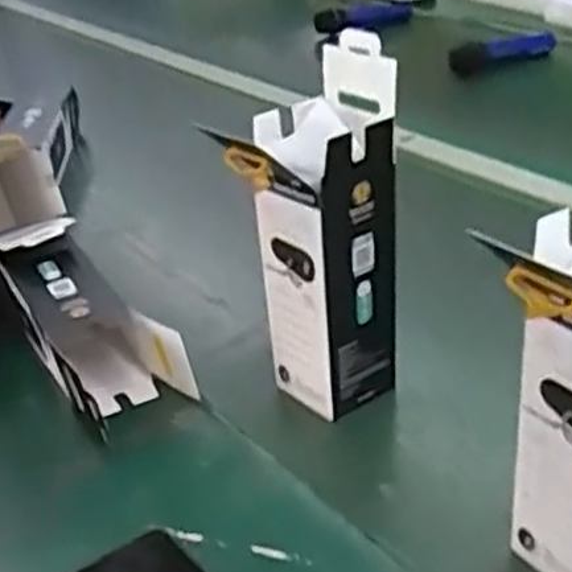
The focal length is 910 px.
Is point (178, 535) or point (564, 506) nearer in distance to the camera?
point (564, 506)

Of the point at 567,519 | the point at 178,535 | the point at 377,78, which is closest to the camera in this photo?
the point at 567,519

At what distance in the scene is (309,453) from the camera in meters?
0.773

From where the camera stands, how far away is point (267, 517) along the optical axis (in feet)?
2.052

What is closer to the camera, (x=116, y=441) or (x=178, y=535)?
(x=178, y=535)

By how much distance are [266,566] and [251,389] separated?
262 millimetres

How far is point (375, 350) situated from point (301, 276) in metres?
0.093

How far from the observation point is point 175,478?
67.3 centimetres

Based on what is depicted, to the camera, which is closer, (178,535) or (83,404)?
(178,535)

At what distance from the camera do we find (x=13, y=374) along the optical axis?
0.816 m

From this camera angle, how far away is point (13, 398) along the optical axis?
2.621 feet

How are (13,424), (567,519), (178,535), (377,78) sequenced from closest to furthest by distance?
1. (567,519)
2. (178,535)
3. (377,78)
4. (13,424)

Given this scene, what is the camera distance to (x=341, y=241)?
2.217ft

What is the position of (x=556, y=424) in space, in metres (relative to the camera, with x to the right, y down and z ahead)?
(0.156, 0.080, 0.521)

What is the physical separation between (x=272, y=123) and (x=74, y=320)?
23.0 centimetres

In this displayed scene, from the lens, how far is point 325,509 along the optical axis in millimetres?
624

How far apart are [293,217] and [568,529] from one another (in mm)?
288

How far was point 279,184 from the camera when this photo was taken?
2.235 ft

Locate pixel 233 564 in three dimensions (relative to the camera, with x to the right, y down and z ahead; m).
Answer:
(-0.035, 0.187, 0.599)

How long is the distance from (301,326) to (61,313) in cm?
21.3

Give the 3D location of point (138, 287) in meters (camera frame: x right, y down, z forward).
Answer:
(-0.181, 0.002, 1.117)

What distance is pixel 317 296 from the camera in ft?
2.285

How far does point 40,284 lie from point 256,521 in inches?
12.46
